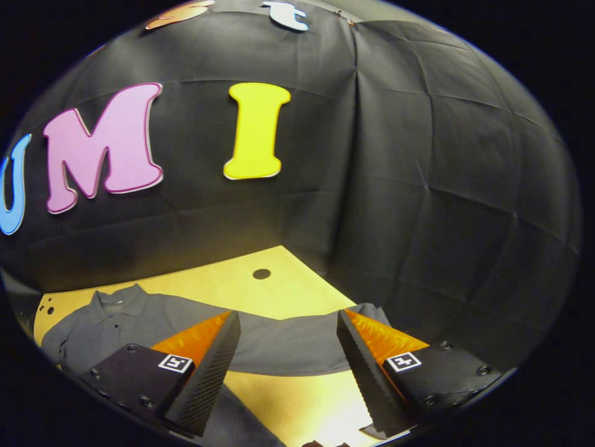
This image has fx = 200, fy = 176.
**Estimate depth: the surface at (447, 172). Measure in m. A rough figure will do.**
About 0.48 metres.

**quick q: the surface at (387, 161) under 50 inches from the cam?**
Yes.

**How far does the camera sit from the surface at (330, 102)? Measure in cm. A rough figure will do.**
About 56 centimetres.

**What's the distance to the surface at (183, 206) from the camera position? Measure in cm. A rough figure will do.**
About 47 centimetres.

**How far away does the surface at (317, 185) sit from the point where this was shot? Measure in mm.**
About 703 millimetres.

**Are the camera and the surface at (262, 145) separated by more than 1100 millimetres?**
No.

